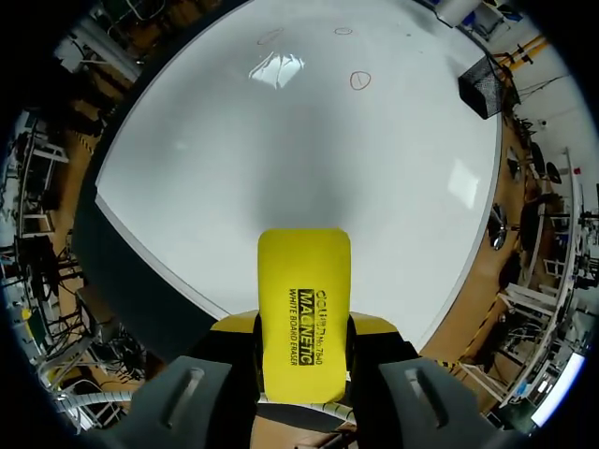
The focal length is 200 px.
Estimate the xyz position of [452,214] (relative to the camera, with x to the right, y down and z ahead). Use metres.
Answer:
(0.192, -0.019, 0.203)

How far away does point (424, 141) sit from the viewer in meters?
0.200

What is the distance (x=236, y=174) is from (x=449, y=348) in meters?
0.413

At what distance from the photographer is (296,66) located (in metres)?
0.194

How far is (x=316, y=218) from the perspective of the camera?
0.201m

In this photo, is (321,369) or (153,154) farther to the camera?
(153,154)

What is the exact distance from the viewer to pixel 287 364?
3.49 inches

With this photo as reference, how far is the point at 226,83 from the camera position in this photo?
19.3 centimetres

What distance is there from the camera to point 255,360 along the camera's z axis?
7.2 centimetres

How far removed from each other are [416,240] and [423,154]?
0.352ft

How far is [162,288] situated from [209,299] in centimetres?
7.4

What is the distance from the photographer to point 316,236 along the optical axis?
0.345 feet

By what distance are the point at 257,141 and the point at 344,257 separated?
16.2cm

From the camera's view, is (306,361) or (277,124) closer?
(306,361)

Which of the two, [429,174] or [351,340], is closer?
[351,340]

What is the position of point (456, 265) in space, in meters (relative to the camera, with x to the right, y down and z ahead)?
(0.205, 0.049, 0.206)

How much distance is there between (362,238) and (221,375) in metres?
0.181

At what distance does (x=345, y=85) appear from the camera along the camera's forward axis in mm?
196

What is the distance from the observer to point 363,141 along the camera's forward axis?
0.199 meters

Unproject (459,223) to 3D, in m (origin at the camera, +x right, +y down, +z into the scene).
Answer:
(0.206, -0.008, 0.204)

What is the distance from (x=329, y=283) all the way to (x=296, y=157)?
14.5 cm
